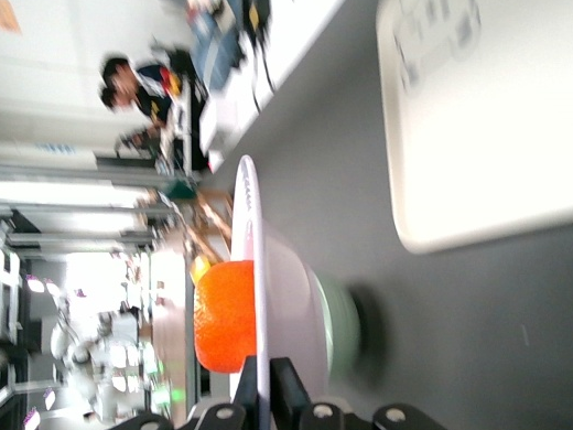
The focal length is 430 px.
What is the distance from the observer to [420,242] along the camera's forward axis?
398 millimetres

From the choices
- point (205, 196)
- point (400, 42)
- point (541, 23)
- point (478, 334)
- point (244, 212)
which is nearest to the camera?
point (244, 212)

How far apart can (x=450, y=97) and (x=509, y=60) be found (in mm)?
63

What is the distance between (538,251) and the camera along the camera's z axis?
28.6 cm

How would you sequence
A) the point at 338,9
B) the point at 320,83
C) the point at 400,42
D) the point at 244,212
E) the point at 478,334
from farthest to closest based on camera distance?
the point at 320,83 > the point at 338,9 > the point at 400,42 > the point at 478,334 > the point at 244,212

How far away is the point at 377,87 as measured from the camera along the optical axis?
482 millimetres

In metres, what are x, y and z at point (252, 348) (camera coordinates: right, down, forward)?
(-0.014, 0.058, 0.182)

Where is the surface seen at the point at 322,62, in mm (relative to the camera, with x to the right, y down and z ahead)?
(52, -218, 619)

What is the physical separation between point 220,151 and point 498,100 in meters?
0.939

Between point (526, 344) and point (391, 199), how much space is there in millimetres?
200

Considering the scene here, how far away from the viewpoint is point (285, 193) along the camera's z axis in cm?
73.5

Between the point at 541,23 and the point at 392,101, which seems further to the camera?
the point at 392,101

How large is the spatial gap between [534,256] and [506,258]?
23 mm

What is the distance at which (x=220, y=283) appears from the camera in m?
0.199

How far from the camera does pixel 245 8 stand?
951 millimetres

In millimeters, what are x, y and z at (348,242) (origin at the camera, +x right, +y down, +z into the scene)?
(78, 34, 532)

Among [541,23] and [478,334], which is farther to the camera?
[478,334]

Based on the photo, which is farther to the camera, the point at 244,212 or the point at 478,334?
the point at 478,334

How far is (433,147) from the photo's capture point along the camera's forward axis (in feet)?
1.272

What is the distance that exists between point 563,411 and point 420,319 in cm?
14.6

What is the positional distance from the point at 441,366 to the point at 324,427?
0.300 meters

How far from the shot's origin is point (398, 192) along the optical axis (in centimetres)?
42.7

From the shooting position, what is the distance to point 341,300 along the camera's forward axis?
0.473 metres
